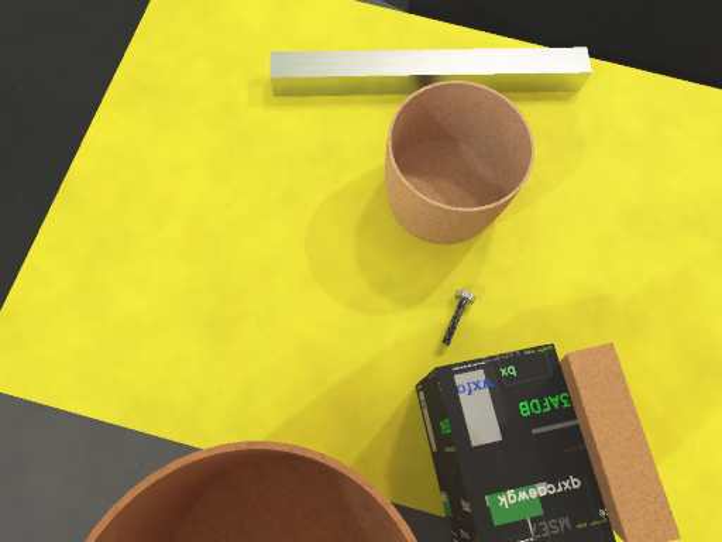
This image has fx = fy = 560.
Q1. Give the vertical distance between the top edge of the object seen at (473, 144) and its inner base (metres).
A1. roughly 0.06 m

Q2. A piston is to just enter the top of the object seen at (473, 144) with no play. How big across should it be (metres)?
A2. roughly 0.09 m

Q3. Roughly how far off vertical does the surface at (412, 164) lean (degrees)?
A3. roughly 90 deg

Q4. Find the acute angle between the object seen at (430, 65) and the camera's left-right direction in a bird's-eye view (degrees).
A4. roughly 3 deg

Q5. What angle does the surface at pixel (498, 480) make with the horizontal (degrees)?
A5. roughly 0 deg

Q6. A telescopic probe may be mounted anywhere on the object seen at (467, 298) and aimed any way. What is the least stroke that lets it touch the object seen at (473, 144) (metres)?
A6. roughly 0.04 m

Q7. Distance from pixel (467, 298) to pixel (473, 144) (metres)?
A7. roughly 0.12 m

